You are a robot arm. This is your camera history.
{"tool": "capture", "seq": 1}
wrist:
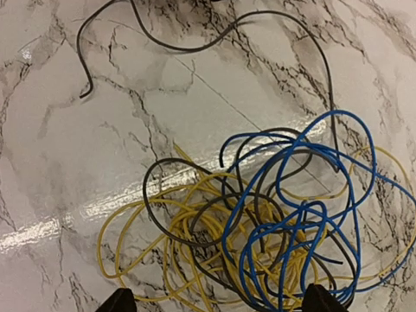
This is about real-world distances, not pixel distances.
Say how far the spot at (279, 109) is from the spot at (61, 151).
142 mm

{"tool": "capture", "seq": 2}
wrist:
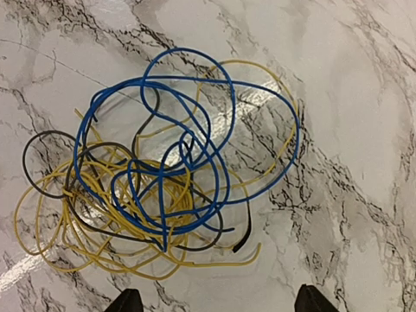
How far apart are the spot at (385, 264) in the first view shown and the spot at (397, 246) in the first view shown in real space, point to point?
16 mm

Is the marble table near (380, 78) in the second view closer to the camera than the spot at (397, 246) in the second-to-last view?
no

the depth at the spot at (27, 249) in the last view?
188 mm

